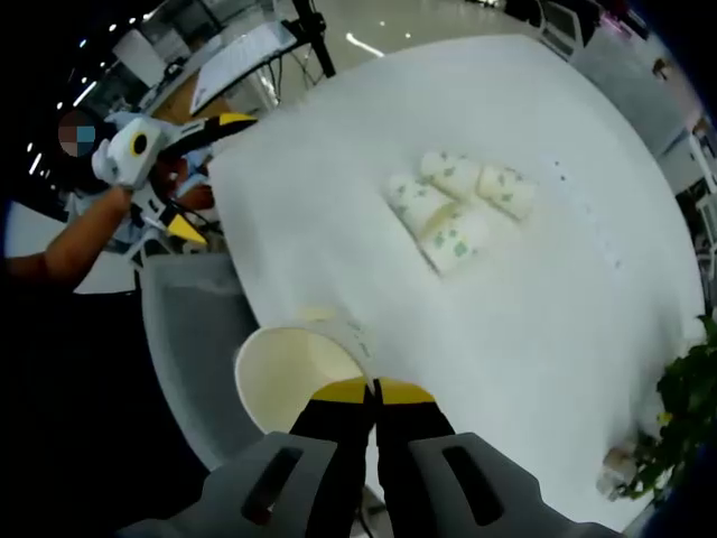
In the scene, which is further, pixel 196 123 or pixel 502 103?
pixel 502 103

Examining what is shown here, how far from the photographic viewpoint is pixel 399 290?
326mm

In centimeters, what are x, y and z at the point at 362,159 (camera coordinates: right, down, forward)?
(-1.3, -19.0, 37.0)

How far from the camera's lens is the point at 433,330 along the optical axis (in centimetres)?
31.0

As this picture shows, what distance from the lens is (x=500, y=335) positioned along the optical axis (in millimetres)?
293

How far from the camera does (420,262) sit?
327mm

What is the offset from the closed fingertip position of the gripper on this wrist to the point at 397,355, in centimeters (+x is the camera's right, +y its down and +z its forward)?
(2.6, 5.9, 18.4)

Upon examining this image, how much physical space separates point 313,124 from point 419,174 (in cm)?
24.6

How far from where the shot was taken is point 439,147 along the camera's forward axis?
0.353 meters

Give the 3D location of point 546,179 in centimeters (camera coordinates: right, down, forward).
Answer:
(31.4, -16.5, 31.5)

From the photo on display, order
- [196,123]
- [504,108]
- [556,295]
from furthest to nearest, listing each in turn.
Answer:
[504,108] > [556,295] > [196,123]

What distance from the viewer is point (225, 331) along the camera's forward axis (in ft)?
1.158

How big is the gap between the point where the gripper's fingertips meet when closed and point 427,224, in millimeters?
195

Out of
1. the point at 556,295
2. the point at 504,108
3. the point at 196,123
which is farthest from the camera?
the point at 504,108

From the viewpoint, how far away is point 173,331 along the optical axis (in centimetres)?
25.6

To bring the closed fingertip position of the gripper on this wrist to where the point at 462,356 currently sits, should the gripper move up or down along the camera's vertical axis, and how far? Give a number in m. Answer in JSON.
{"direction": "down", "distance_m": 0.062}

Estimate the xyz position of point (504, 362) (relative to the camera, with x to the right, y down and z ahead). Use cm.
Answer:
(19.3, 13.0, 28.5)

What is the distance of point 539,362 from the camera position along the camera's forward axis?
274mm

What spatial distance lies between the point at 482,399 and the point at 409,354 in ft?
0.435

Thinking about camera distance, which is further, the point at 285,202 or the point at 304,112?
the point at 304,112

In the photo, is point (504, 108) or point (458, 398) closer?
point (458, 398)

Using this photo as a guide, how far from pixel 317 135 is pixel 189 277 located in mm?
349

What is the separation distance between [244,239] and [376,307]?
26.4cm

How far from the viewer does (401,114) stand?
376 millimetres

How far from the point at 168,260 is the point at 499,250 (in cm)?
51.1

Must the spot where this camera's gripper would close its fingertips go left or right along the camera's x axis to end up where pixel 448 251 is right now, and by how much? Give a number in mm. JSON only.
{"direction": "right", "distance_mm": 82}

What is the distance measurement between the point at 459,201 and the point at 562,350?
0.287 metres
